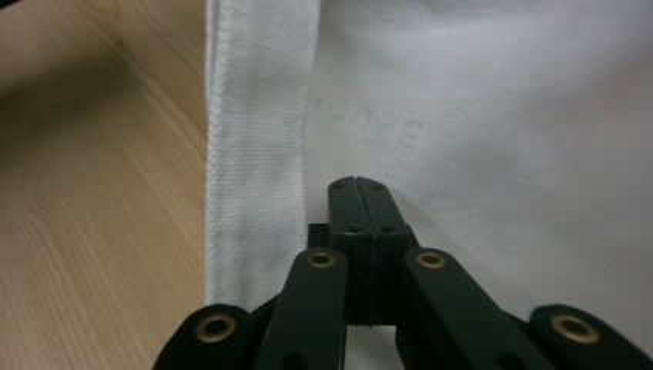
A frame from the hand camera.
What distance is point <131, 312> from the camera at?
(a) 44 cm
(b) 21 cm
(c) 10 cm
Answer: (c)
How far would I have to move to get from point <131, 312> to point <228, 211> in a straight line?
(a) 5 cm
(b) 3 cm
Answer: (a)
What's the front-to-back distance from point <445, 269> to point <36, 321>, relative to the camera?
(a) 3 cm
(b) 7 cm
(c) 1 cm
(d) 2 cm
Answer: (a)
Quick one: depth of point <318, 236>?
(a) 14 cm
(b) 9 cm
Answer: (b)
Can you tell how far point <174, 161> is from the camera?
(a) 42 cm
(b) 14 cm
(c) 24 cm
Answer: (b)
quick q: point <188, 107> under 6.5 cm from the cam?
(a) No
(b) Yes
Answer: (a)
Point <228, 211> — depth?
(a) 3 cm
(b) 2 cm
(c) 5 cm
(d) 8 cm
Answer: (d)
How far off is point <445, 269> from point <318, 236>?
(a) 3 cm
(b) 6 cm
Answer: (a)
